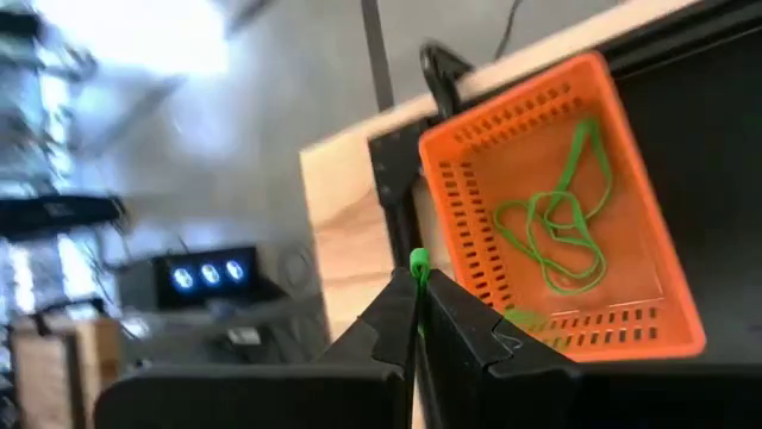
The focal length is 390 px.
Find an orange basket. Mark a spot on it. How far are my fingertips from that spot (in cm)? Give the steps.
Where the fingertips would meet: at (420, 286), depth ≈ 11.0 cm
Orange basket: at (495, 150), depth ≈ 28.7 cm
Forward = object depth - fingertip depth = 28.7 - 11.0 = 17.7 cm
Right of the fingertips ≈ 7.3 cm
Down from the fingertips ≈ -7.0 cm
Straight-line distance = √(forward² + right² + down²) = √(17.7² + 7.3² + (-7.0)²) = 20.4 cm
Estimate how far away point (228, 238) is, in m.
2.03
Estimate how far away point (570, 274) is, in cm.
26.1
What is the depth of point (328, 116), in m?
1.52
